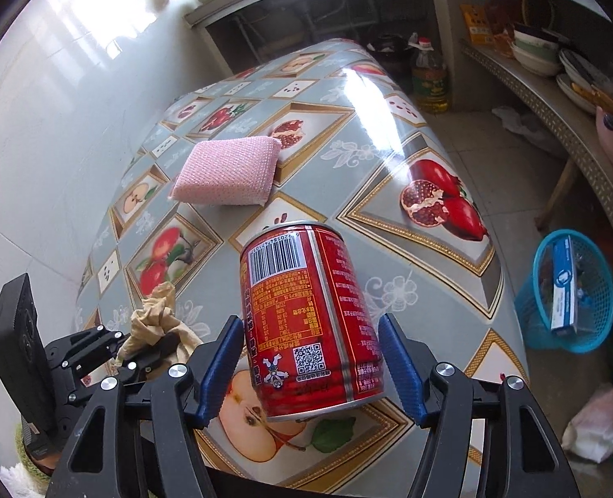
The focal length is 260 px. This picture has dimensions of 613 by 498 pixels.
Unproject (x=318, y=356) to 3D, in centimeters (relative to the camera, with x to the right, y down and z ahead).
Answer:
(0.4, 3.7, 8.3)

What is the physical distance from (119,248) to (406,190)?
0.395 meters

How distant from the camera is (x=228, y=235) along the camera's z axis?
0.762ft

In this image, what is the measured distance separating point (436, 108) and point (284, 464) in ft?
3.901

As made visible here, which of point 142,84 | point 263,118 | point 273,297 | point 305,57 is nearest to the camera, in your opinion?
point 273,297

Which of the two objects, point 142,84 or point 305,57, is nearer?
point 305,57

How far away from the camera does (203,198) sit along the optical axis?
0.234m

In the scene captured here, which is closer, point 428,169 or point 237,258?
point 428,169

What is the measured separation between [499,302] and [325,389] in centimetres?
12.3

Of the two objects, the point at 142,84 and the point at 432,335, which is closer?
the point at 432,335

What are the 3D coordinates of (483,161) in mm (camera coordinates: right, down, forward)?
(614, -315, 693)

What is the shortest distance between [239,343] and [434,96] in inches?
44.43

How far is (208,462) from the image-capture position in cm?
13.1

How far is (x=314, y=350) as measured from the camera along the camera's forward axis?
0.084m

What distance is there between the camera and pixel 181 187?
8.83 inches

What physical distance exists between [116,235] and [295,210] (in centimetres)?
33.7

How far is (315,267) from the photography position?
103 mm

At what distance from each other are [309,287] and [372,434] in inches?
3.78

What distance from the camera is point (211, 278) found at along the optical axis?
8.44 inches

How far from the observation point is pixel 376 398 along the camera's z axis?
83 mm

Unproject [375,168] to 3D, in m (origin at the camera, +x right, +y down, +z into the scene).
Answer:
(0.058, -0.068, 0.203)

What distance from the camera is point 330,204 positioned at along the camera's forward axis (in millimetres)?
204

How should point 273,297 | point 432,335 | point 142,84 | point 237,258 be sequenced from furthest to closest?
point 142,84 → point 237,258 → point 432,335 → point 273,297
